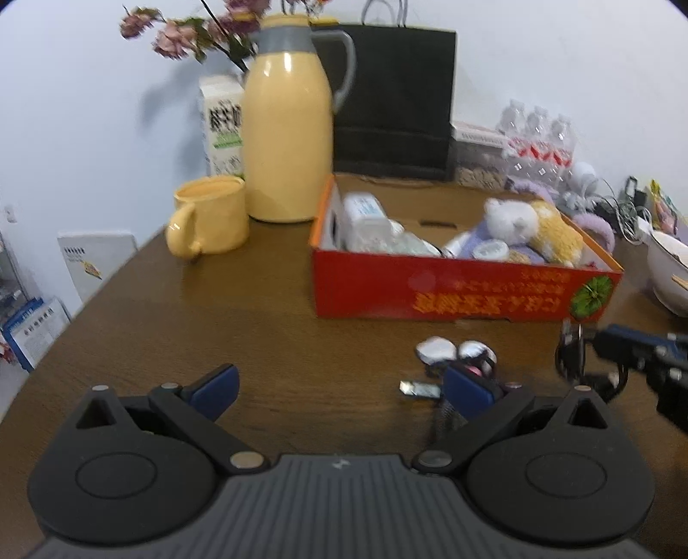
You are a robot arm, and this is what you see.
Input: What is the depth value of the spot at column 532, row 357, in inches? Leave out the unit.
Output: 9.8
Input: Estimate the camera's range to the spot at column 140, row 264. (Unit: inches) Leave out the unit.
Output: 14.6
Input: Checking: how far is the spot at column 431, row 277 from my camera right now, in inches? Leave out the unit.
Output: 10.2
